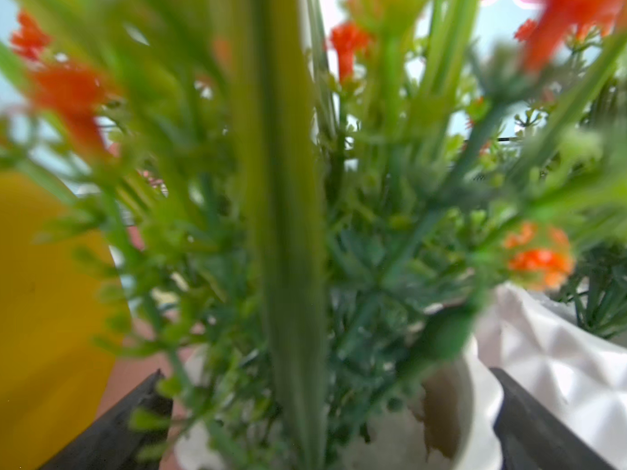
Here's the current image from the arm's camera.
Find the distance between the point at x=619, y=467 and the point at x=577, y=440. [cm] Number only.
5.7
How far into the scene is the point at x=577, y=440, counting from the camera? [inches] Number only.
2.6
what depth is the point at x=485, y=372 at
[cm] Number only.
8.5
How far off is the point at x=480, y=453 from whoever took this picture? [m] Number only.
0.071
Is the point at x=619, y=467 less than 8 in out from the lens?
Yes.
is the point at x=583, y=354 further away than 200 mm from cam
No.
